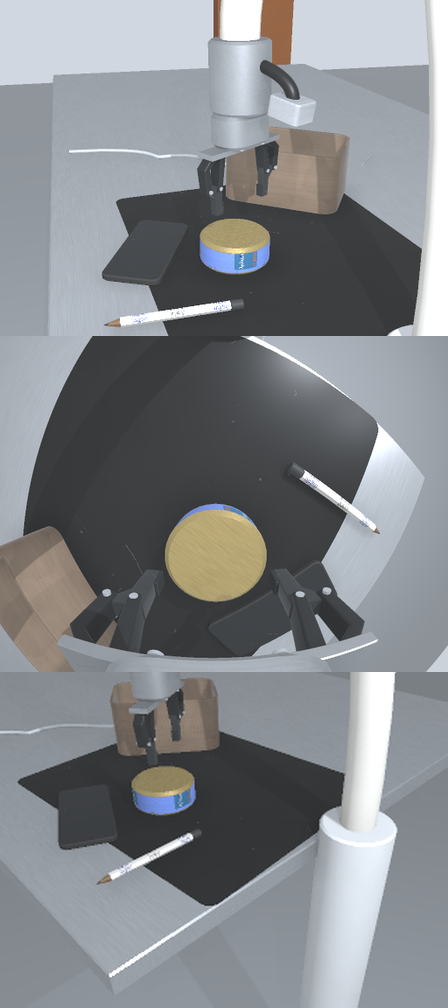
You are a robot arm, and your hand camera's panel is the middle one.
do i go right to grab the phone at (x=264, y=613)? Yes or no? yes
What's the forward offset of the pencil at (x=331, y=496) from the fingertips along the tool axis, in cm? Still 6.8 cm.
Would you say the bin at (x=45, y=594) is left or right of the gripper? Going by the photo, left.
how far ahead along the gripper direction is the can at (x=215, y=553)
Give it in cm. Around 4.2 cm forward.
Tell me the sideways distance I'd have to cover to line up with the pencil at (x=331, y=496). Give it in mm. Roughly 111 mm to the right for the pencil at (x=331, y=496).
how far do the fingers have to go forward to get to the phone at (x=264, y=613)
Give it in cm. 6.6 cm ahead.
